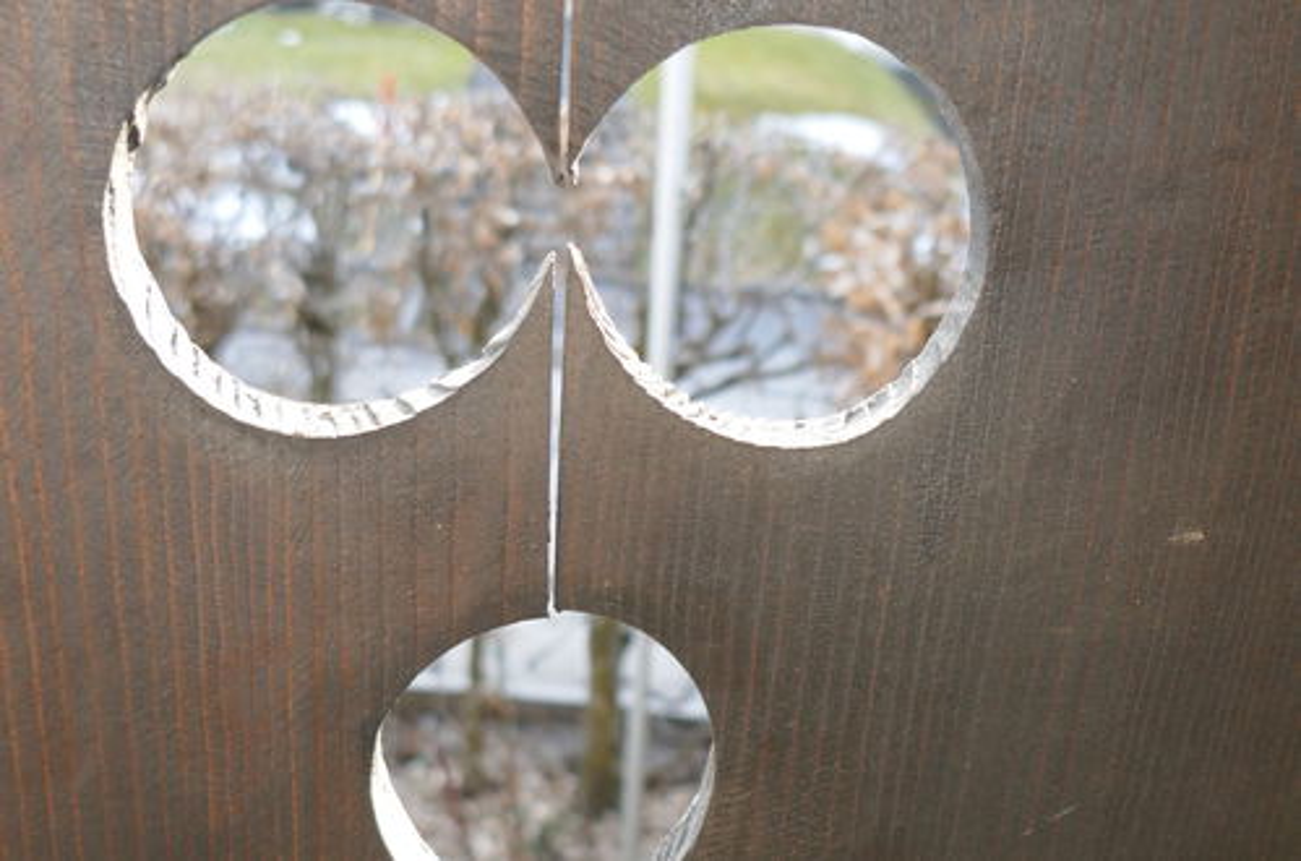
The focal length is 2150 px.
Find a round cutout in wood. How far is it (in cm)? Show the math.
Pixel: (786, 230)
Opposite edges: (733, 32), (838, 439)
Apparent size = √((838 - 733)² + (439 - 32)²) = 420 px
Actual size ≈ 6.3 cm
Distance from the camera = focal length × actual size / apparent size = 2150 × 6.3 / 420 = 32.2 cm
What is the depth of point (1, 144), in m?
0.162
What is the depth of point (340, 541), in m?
0.168
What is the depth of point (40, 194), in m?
0.162
